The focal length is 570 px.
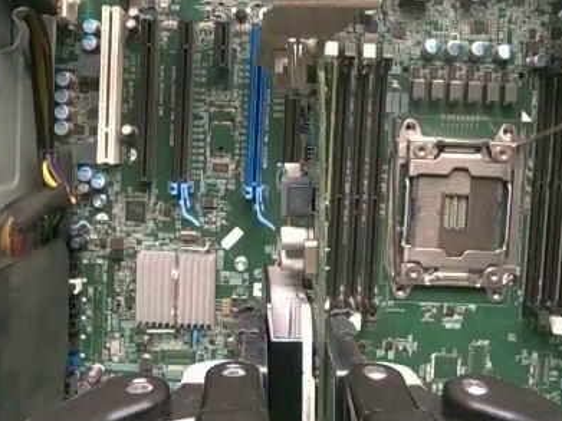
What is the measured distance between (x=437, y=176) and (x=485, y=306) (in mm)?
82

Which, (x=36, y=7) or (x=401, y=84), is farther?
(x=401, y=84)

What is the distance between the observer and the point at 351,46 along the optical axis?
0.300 m

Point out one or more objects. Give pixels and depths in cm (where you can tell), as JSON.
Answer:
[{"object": "CPU socket", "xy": [454, 210], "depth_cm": 32.6}, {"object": "motherboard", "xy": [204, 187], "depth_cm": 32.1}, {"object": "gpu", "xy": [289, 318]}]

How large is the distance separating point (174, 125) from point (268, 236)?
82 mm

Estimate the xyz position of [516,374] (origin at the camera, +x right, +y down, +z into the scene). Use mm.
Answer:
(138, 96, 344)

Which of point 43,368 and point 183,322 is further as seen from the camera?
point 183,322

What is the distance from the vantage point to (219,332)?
33.2cm

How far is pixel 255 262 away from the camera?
328 mm

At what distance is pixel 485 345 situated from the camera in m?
0.340

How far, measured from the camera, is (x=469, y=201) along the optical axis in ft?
1.070

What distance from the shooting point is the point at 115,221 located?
32.1cm

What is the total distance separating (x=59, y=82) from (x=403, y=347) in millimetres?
247

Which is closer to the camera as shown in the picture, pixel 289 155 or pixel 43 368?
pixel 43 368

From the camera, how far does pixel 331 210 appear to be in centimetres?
32.2

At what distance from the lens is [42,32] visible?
28.5cm

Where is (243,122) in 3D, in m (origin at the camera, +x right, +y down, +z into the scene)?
(-0.021, -0.050, 0.317)

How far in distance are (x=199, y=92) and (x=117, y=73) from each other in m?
0.046
